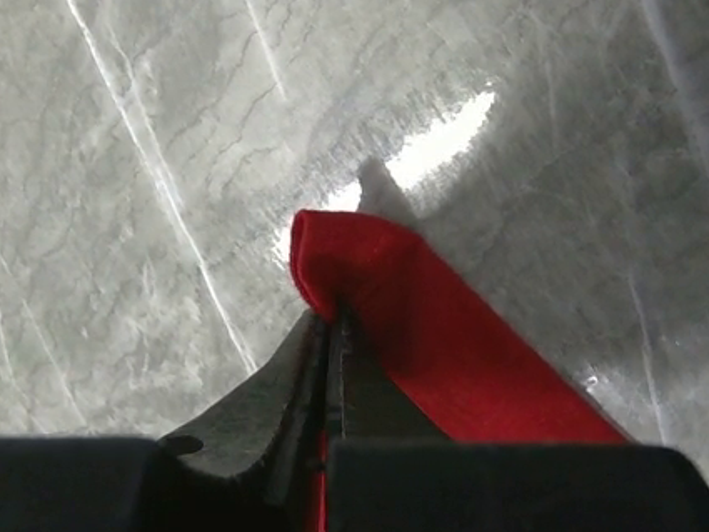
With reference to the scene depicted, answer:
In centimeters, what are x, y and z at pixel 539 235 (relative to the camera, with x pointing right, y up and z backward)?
(3.5, 0.6, -12.5)

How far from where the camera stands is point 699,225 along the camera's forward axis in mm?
112

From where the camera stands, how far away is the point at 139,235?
6.62 inches

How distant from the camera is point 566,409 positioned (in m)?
0.14

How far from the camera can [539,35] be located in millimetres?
110

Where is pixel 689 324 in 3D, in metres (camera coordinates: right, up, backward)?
(0.061, -0.011, -0.120)

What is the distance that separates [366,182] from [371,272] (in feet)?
0.06

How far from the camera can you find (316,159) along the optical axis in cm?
13.7

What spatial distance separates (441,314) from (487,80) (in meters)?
0.05

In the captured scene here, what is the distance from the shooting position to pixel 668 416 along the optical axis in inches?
5.08

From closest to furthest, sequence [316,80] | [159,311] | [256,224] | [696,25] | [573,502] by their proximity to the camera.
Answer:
[573,502] < [696,25] < [316,80] < [256,224] < [159,311]

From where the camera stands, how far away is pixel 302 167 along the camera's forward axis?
0.14 meters

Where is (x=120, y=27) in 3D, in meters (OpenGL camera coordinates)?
(-0.052, 0.053, -0.144)

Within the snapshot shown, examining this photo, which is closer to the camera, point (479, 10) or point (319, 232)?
point (479, 10)

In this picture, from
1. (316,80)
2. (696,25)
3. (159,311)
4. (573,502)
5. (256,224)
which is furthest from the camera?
(159,311)

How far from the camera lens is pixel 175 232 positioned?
0.532ft

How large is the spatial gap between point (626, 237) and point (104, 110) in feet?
0.39

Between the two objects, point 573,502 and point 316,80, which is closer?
point 573,502

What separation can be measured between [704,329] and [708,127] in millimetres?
37

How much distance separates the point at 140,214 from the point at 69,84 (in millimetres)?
35

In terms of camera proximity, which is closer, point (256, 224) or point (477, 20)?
point (477, 20)

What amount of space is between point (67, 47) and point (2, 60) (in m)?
0.02

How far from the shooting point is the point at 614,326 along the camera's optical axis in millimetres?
126
